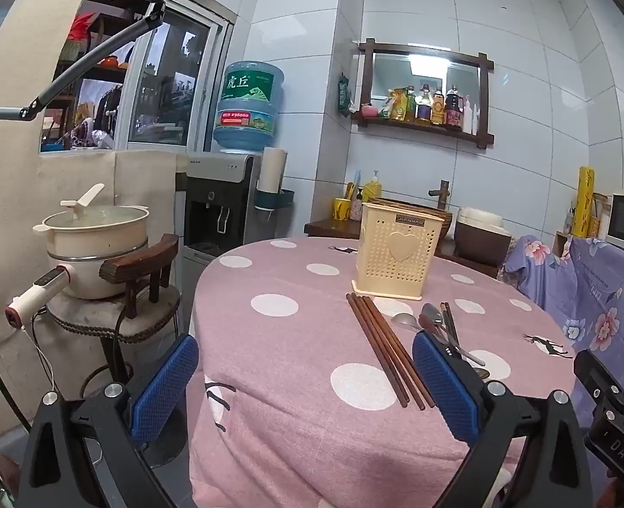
The range from the camera to the cream pot seen at x=96, y=243 is 40cm.
The cream pot seen at x=96, y=243 lies at a distance from the pink polka-dot cloth seen at x=296, y=339 of about 44cm.
Of the cream perforated utensil holder seen at x=396, y=252 and the pink polka-dot cloth seen at x=296, y=339, the camera is farther from the cream perforated utensil holder.
Seen from the camera, the point at x=106, y=211 lies at a depth of 57cm.
